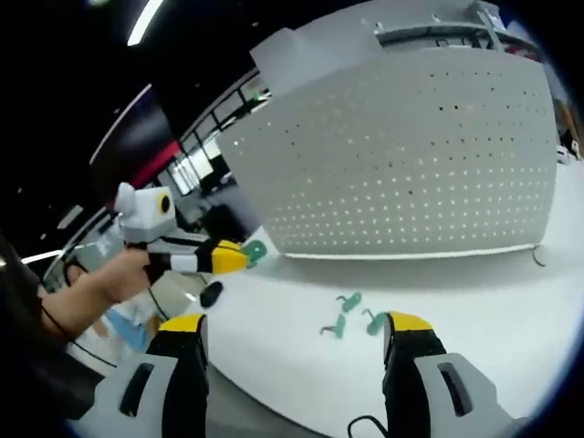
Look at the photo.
[request] Quick one: depth of the spot at pixel (245, 275)? Reply in plain English.
[reply] 56.2 centimetres.
[request] Which one is deeper in the image, the spot at pixel (359, 155) or the spot at pixel (222, 165)? Reply in plain English.
[reply] Looks like the spot at pixel (222, 165).
[request] Depth reading at the spot at pixel (359, 233)? Reply in plain English.
[reply] 38.3 centimetres.
[request] In this image, which is closer: the spot at pixel (368, 355) or the spot at pixel (172, 171)? Reply in plain English.
[reply] The spot at pixel (368, 355) is nearer the lens.
[request] Tell me the distance between the camera and the spot at pixel (172, 245). Reply in plain English.
[reply] Looks like 20.0 centimetres.
